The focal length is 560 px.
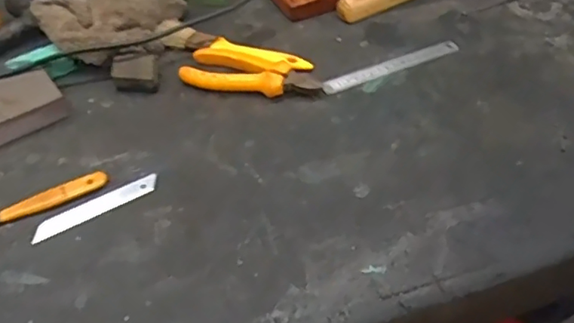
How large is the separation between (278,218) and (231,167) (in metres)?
0.074

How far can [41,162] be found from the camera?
0.563 metres

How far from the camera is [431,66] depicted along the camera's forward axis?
59.3 cm

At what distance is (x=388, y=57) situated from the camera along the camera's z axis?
0.615 meters

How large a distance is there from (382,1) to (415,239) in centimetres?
34.1

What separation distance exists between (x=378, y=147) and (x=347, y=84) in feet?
0.342

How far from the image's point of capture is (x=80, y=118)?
60.2 centimetres

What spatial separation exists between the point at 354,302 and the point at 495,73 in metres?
0.307

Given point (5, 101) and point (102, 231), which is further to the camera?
point (5, 101)

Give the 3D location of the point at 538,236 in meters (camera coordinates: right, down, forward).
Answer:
(0.206, 0.062, 0.443)

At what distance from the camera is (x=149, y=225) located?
500 mm

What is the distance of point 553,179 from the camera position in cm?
46.9

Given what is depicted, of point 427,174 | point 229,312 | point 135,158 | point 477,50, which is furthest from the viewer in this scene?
point 477,50

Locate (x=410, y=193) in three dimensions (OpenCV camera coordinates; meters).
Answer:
(0.110, 0.028, 0.489)

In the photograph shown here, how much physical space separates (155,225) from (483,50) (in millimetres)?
398

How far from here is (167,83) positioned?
0.622 metres

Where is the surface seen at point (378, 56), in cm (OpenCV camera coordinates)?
(10.3, -11.9, 61.7)

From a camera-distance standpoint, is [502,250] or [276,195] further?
[276,195]

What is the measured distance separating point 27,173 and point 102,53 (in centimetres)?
14.8

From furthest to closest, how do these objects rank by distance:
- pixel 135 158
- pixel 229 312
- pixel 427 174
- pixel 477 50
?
pixel 477 50, pixel 135 158, pixel 427 174, pixel 229 312

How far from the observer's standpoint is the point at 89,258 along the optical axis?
486mm

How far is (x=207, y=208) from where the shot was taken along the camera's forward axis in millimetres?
504

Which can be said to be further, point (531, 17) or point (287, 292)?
point (531, 17)
